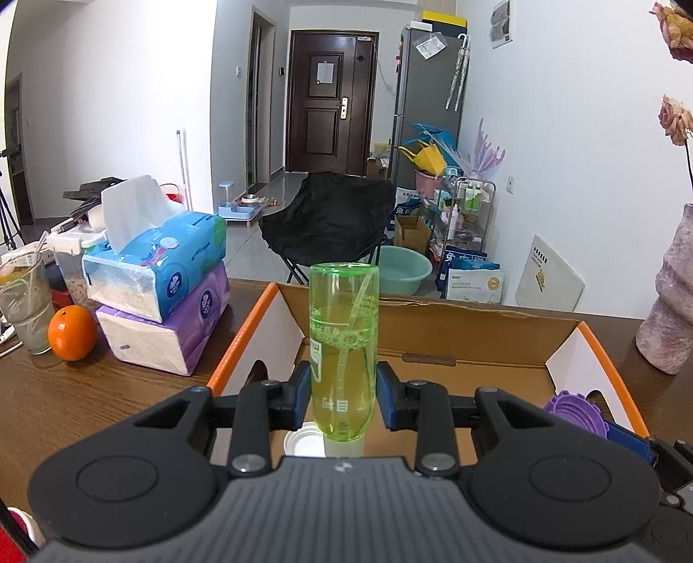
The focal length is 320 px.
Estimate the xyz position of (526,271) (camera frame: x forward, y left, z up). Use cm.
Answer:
(128.2, -80.8, 7.8)

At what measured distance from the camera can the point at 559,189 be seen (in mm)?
1050

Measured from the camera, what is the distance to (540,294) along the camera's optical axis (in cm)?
115.0

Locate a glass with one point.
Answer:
(26, 303)

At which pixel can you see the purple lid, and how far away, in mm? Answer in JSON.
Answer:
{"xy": [574, 412], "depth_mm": 163}

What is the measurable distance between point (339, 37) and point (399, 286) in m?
3.750

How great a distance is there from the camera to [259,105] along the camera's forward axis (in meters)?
3.226

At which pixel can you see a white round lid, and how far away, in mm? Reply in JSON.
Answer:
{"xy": [301, 442], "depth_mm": 219}

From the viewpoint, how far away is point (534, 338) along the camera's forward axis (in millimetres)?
301

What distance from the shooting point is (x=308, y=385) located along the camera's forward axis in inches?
4.96

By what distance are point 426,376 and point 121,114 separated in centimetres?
311.0

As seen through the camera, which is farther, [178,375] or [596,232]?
[596,232]

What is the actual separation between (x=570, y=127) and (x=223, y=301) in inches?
52.67

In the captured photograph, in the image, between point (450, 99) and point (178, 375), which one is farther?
point (450, 99)

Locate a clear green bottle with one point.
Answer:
(343, 347)

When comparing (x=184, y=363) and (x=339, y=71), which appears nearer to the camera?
(x=184, y=363)

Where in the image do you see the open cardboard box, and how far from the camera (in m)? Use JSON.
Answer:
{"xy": [433, 316], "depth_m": 0.303}

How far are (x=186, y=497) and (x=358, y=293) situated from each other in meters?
0.105

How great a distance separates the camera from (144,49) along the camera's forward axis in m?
1.717

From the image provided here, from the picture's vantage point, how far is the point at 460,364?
32.5cm

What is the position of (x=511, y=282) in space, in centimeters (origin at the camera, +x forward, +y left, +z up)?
(145.1, -81.8, 3.1)

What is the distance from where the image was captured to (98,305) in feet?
0.998
